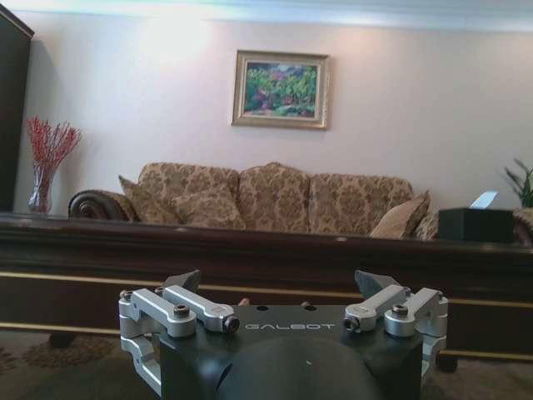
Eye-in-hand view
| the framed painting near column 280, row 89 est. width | 0.81 metres |
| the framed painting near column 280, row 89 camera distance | 2.81 metres |
